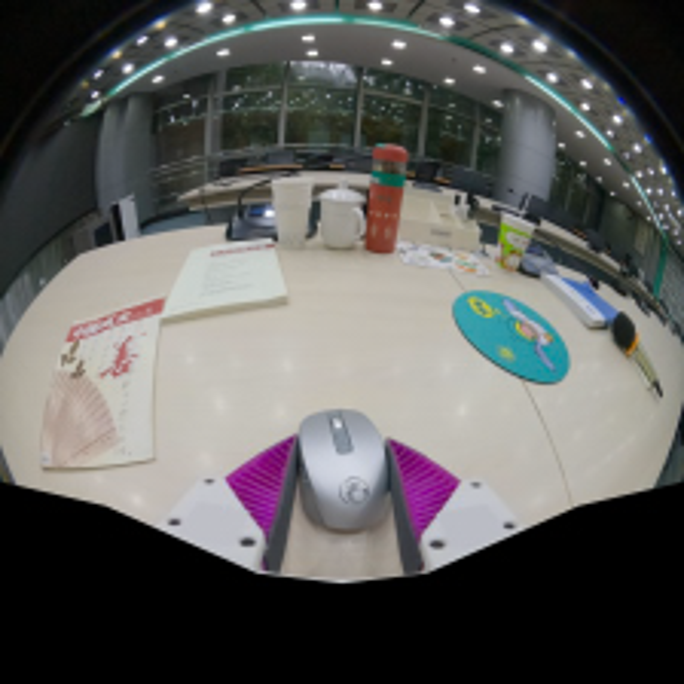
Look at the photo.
Identify the one closer to the camera: the point at (x=462, y=148) or the point at (x=520, y=316).
[A] the point at (x=462, y=148)
[B] the point at (x=520, y=316)
-> [B]
Guess how far the point at (x=490, y=325) is from the lens.
[A] 13.7 in
[B] 7.7 in
-> [A]
Find the depth of the point at (x=270, y=215).
[A] 11.2 in
[B] 5.5 in
[C] 22.8 in
[D] 2.7 in
-> [C]
How far into the scene is the point at (x=193, y=389), counting from the camera?
[A] 15.1 in
[B] 9.1 in
-> [B]
The point at (x=520, y=316) is how far from the point at (x=227, y=398)?
[A] 17.6 in
[B] 8.8 in
-> [A]
Please verify whether the lens is less than 290 in from the point at (x=383, y=117).
[A] No
[B] Yes
-> [B]
What's the distance to the point at (x=227, y=398) from the camera position?
[A] 9.0 in
[B] 18.4 in
-> [A]
